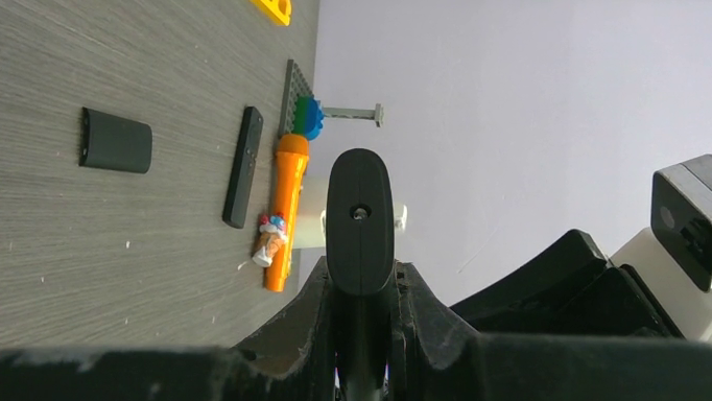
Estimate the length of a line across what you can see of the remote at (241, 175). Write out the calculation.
Real size ≈ 15.0 cm
Edges: (232, 226), (254, 108)
Size in pixels = sqrt((254 - 232)^2 + (226 - 108)^2) = 120 px
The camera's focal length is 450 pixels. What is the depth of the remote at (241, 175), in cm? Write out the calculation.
Distance = focal length * real size / size in pixels = 450 * 15.0 / 120 = 56.2 cm
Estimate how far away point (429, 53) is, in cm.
89.4
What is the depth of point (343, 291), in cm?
9.2
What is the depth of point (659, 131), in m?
0.850
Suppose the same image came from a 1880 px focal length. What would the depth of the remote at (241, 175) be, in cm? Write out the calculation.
Distance = focal length * real size / size in pixels = 1880 * 15.0 / 120 = 235.0 cm
